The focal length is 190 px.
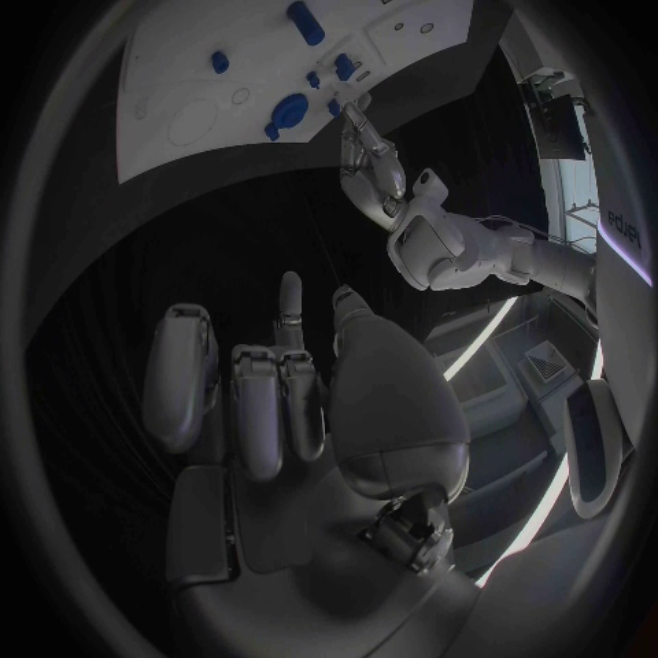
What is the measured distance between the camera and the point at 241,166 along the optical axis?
0.29m

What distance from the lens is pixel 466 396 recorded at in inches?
75.32

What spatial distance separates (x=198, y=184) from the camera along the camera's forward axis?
241 millimetres

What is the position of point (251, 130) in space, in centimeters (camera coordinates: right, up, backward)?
(-11.5, 24.5, -20.8)

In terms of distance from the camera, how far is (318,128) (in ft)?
1.03

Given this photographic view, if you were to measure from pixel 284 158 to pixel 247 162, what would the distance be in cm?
12.0

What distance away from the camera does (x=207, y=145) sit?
0.572 ft

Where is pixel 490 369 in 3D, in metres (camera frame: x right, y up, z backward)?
(2.252, -0.455, -1.898)

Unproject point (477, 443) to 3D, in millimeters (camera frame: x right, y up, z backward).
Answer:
(2130, -1297, -1857)

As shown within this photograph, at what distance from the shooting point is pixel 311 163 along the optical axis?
506mm

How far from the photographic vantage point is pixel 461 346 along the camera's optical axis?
86.58 inches

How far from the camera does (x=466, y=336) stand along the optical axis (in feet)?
7.29

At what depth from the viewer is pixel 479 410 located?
1806 millimetres
